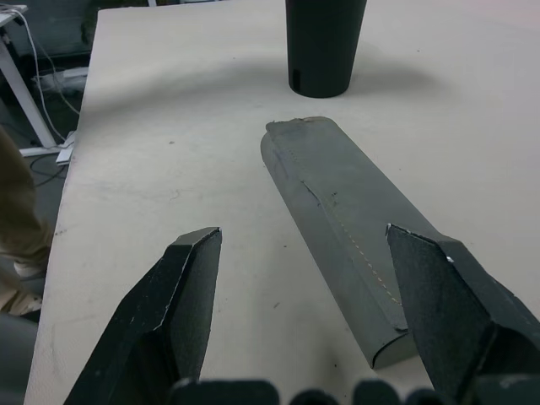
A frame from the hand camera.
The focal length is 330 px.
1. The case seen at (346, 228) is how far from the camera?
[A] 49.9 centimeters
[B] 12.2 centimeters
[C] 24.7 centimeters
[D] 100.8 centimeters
[B] 12.2 centimeters
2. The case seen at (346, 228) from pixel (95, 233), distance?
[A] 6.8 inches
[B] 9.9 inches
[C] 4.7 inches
[C] 4.7 inches
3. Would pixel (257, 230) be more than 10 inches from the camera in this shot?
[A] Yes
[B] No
[B] No
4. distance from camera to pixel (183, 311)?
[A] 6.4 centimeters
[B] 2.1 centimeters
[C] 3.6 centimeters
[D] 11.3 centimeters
[A] 6.4 centimeters
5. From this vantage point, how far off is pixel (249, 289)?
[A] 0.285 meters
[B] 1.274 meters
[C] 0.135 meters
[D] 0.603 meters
[C] 0.135 meters
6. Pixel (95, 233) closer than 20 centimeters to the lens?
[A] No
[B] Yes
[B] Yes
